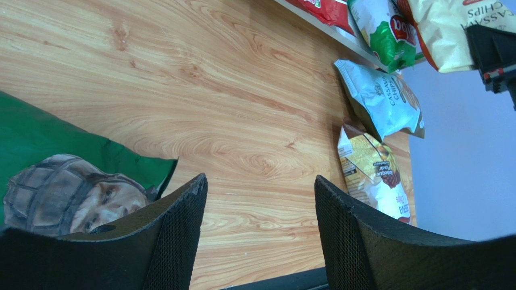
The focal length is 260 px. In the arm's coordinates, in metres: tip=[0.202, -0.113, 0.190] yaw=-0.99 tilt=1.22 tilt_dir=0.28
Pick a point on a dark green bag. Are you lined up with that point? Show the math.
Dark green bag: at (67, 181)
Spot straight below the gripper: (154, 193)
Gap right in the picture ≈ -0.085 m
Gap up in the picture ≈ 0.002 m
Picture right, in the arm's axes = (cos(yaw), sin(yaw)) = (cos(-0.99), sin(-0.99)) = (0.549, -0.836)
Picture up, in the arm's axes = (-sin(yaw), cos(yaw)) = (0.836, 0.549)
Move = gap right × picture right + gap up × picture up = -0.085 × (0.549, -0.836) + 0.002 × (0.836, 0.549) = (-0.045, 0.072) m
Goal = tip + move = (0.202, -0.113) + (-0.045, 0.072) = (0.157, -0.041) m
Length of the move = √((-0.045)² + 0.072²) = 0.085 m
Lined up (within 0.02 m)? 0.085 ≥ 0.02, so no
